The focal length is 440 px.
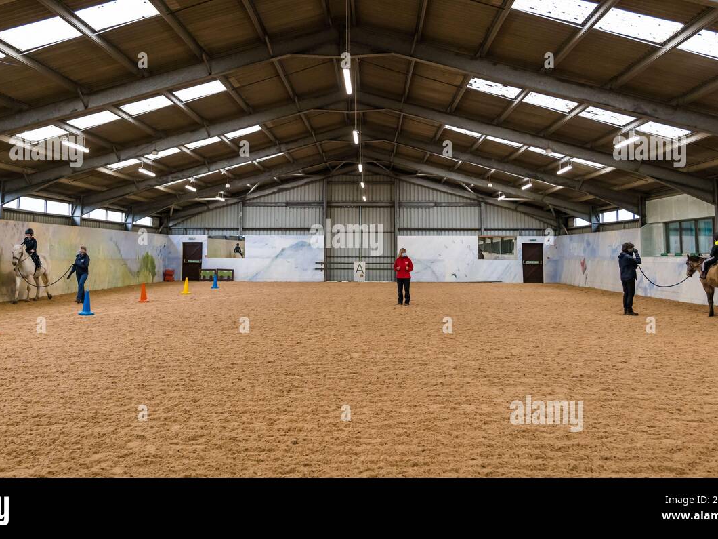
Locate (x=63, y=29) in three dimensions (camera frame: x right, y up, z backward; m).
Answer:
(-6.37, 5.16, -9.25)

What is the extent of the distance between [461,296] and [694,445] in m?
14.9

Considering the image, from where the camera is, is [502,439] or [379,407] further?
[379,407]

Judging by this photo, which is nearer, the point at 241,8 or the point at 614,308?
the point at 241,8

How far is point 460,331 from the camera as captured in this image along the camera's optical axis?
9.06m

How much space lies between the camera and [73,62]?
10567mm

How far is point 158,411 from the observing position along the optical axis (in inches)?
159

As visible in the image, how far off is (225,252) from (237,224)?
7.49 ft

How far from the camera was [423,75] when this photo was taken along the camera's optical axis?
566 inches

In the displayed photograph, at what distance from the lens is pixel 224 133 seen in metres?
16.9

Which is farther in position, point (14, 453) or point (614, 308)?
point (614, 308)

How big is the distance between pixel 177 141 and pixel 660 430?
17.7 meters

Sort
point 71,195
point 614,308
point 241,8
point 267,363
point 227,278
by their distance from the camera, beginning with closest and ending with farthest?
1. point 267,363
2. point 241,8
3. point 614,308
4. point 71,195
5. point 227,278

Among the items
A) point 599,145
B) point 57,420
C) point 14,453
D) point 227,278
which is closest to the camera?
point 14,453

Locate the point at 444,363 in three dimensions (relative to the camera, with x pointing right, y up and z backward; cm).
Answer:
(119, -132, -617)

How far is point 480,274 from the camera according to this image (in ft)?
96.9

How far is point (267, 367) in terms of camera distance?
589 centimetres

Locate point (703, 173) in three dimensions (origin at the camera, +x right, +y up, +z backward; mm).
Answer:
(12496, 3471, -16280)

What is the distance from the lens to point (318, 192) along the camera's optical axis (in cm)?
3046

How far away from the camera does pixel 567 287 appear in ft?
80.0

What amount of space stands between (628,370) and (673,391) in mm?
957

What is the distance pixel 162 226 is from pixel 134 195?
503 cm

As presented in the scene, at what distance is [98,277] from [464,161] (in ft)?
64.1
